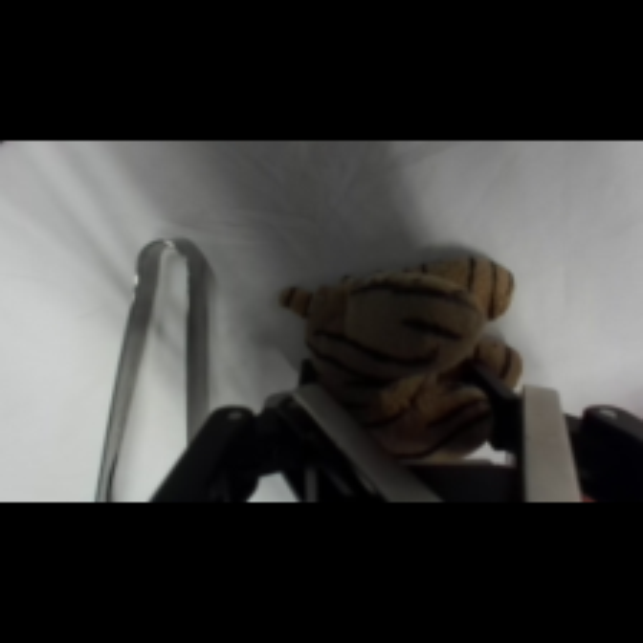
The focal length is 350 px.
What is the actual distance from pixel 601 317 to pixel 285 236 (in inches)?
6.01

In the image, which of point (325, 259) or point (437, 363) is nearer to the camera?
point (437, 363)

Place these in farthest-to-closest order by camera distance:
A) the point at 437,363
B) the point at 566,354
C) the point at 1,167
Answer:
the point at 566,354, the point at 1,167, the point at 437,363

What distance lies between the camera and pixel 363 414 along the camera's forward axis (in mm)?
120

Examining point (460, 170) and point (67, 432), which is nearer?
point (460, 170)

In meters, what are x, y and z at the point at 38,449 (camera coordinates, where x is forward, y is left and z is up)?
(0.180, 0.147, -0.064)

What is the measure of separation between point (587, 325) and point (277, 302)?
0.147 m

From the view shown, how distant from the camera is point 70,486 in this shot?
187 millimetres

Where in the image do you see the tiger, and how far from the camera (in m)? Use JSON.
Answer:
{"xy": [409, 360], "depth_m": 0.114}

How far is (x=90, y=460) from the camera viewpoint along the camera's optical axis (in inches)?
7.19

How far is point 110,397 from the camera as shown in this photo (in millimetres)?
172

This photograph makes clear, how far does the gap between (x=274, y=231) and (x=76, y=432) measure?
0.475 feet

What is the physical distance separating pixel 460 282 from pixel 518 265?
0.134 feet

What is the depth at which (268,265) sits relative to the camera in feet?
0.506

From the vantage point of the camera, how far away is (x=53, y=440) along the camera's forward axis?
0.179 meters

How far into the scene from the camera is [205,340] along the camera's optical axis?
6.46 inches

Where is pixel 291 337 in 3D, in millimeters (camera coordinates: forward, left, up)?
(164, 15, -5)

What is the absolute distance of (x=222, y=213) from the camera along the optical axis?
0.147 metres

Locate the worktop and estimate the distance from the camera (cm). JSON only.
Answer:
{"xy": [575, 231], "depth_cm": 15.3}
